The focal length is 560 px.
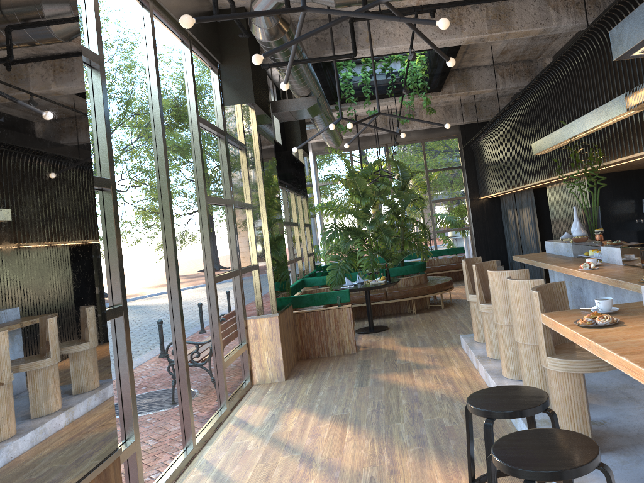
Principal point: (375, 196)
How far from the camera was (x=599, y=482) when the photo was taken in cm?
298

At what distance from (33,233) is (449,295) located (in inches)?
406

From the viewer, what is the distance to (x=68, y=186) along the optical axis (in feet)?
7.86

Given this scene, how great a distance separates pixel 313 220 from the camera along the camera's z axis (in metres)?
11.0

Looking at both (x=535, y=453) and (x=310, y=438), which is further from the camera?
(x=310, y=438)

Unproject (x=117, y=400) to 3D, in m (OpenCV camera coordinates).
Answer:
(-1.60, 1.26, 3.47)

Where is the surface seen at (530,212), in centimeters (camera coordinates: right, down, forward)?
(320, 33, 1151)

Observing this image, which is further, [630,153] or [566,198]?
[566,198]

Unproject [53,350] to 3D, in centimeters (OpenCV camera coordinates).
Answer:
(-124, 59, 215)

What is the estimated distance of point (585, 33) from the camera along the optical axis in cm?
618

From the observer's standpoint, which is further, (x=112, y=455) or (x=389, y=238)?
(x=389, y=238)

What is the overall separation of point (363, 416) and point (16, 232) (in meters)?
3.61

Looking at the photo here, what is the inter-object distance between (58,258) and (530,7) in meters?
6.70

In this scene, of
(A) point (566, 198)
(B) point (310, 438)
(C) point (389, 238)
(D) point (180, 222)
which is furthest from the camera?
(C) point (389, 238)

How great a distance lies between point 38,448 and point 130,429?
5.40ft

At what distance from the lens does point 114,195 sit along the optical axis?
3.62 metres

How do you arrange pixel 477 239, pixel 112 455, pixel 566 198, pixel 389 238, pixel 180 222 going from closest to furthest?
pixel 112 455 < pixel 180 222 < pixel 566 198 < pixel 389 238 < pixel 477 239

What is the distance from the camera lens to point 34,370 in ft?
6.66

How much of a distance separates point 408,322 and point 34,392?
7.61 m

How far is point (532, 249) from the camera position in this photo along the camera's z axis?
464 inches

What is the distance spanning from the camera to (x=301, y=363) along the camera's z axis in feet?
23.8

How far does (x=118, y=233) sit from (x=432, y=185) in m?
11.6

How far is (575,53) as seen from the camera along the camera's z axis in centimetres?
675
